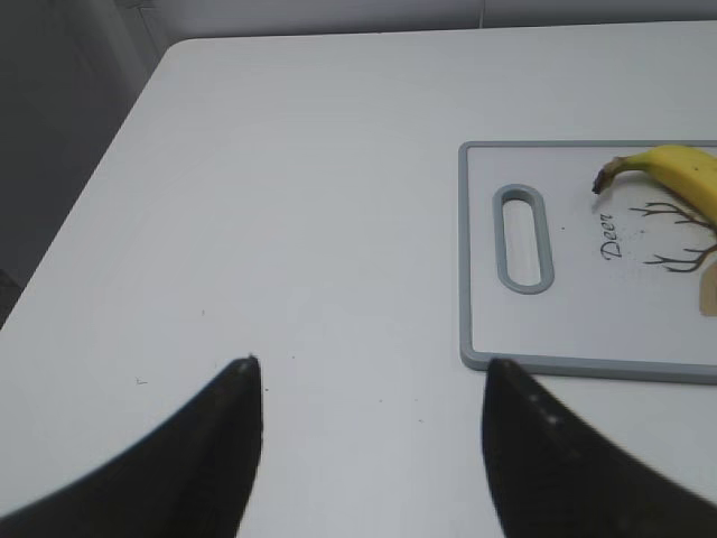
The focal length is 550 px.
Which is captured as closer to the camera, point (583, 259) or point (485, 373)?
point (485, 373)

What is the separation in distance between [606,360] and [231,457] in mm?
315

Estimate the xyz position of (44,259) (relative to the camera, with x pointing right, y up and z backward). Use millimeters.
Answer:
(-272, -8, -475)

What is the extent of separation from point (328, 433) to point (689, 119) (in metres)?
0.43

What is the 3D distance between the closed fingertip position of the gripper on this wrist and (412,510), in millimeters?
228

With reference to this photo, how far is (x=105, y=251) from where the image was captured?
47.3cm

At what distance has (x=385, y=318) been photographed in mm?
400

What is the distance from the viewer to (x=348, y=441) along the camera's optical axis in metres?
0.34

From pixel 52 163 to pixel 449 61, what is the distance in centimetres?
65.5

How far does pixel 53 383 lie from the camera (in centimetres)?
39.3

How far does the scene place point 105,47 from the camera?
774 millimetres

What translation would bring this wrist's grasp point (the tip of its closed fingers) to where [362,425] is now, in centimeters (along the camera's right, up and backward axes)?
(-0.2, -7.9, -23.0)

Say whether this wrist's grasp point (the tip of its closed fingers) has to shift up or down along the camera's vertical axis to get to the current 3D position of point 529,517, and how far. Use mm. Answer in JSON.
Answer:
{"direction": "down", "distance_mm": 18}

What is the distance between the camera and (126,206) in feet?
1.67

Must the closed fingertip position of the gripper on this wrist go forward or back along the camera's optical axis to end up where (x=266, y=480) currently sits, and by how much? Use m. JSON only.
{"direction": "forward", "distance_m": 0.214}

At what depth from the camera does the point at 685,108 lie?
1.688ft

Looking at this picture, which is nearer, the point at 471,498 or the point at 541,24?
the point at 471,498

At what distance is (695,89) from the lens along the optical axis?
531mm

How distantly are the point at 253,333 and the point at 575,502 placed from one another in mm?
335

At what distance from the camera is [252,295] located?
42.6 cm

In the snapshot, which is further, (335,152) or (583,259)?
(335,152)

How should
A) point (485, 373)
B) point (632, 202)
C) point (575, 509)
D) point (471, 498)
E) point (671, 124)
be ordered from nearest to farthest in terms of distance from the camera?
1. point (575, 509)
2. point (471, 498)
3. point (485, 373)
4. point (632, 202)
5. point (671, 124)

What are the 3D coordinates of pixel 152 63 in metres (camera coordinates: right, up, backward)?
(-0.290, 0.260, -0.771)

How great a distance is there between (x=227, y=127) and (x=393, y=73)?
0.620ft

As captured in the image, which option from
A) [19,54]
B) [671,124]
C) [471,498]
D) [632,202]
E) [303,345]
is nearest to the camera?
[471,498]

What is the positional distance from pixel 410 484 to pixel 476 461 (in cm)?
4.2

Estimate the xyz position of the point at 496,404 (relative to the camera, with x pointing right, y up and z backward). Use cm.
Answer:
(2.9, -3.3, -11.8)
